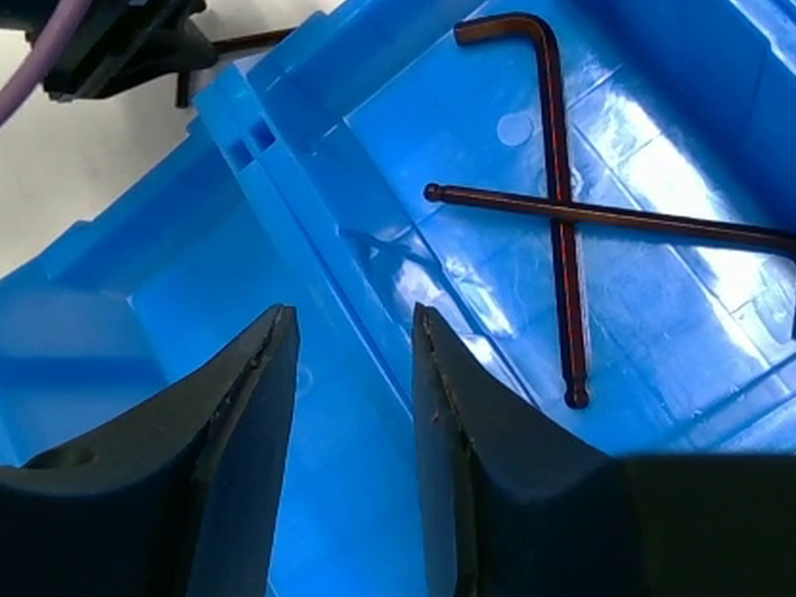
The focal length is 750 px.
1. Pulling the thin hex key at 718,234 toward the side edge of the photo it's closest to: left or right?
right
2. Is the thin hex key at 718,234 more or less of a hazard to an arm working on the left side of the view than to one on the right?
less
